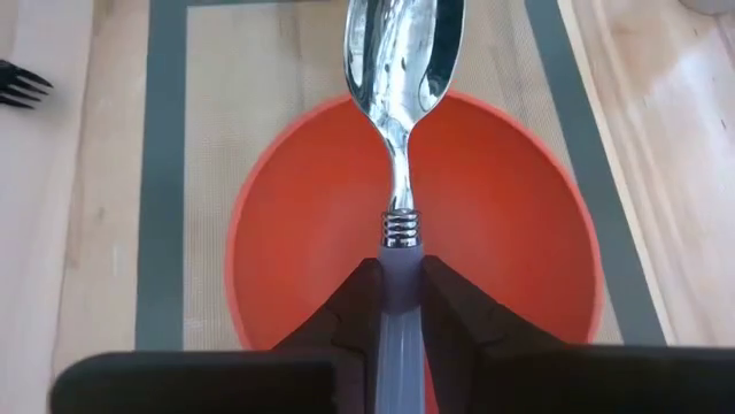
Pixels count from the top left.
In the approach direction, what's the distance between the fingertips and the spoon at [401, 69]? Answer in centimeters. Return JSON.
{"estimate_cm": 1.3}
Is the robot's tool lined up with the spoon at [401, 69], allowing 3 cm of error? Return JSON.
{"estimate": false}
